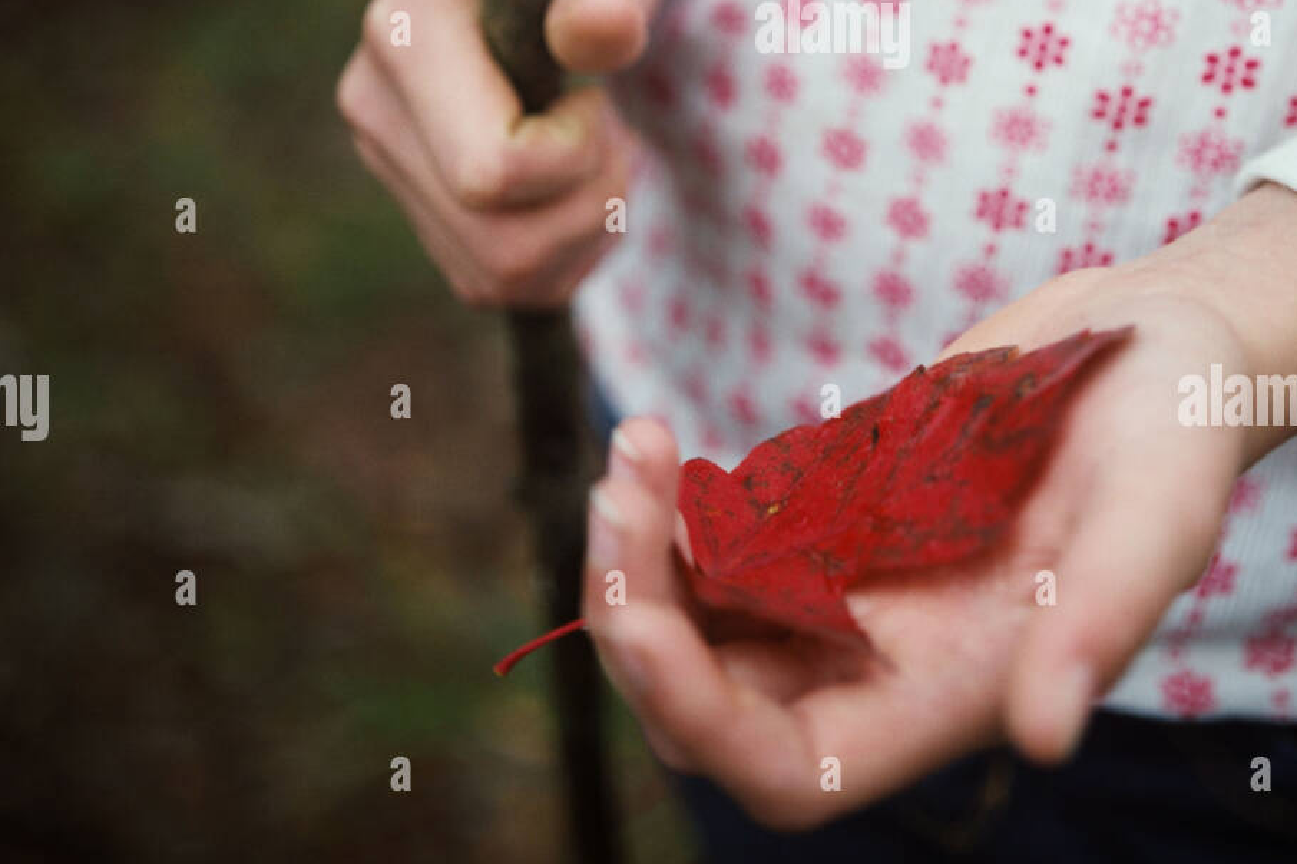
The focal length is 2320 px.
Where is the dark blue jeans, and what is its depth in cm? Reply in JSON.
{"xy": [1296, 838], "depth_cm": 64.8}
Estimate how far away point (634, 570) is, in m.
0.525
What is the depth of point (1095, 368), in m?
0.502
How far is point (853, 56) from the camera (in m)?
0.639
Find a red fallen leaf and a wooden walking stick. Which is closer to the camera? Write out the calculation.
Red fallen leaf: at (877, 489), depth ≈ 53.2 cm
Wooden walking stick: at (541, 333), depth ≈ 77.2 cm
Depths: 53.2 < 77.2
Answer: red fallen leaf
